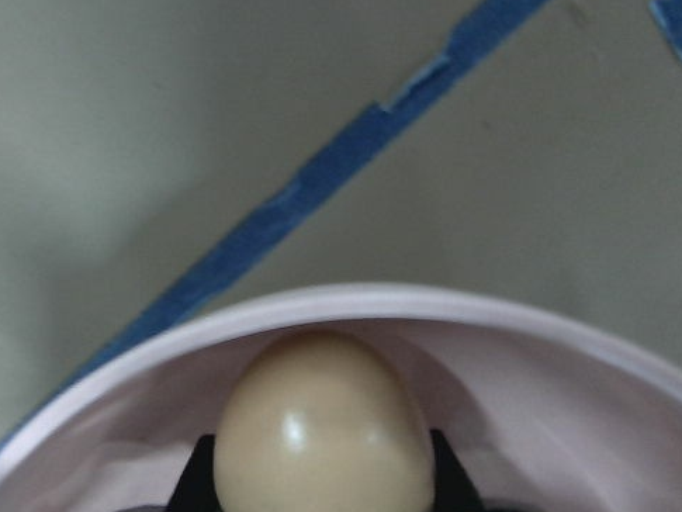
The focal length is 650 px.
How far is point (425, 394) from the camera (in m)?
0.167
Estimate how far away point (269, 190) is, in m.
0.153
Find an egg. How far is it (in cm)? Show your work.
Location: (322, 445)
Opposite edges: (215, 451), (432, 451)
Size in the image = 432 - 215 = 217 px
Actual size ~ 4.3 cm
Depth = focal length * actual size / size in the image = 650 * 4.3 / 217 = 12.9 cm
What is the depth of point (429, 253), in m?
0.159
